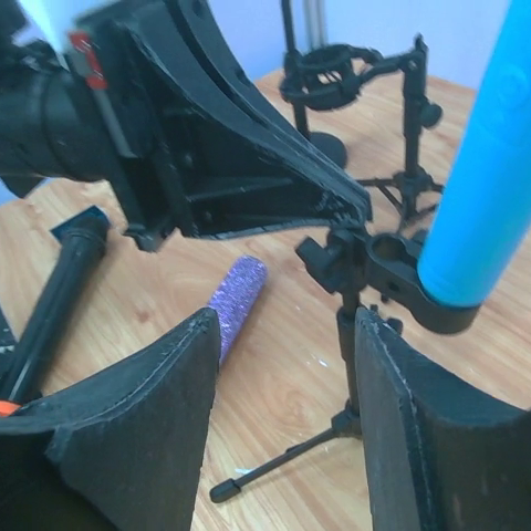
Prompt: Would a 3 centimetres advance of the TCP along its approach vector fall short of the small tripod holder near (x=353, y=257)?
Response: Yes

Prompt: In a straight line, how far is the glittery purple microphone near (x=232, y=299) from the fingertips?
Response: roughly 30.6 centimetres

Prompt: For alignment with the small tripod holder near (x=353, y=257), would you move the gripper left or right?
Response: Confirmed: right.

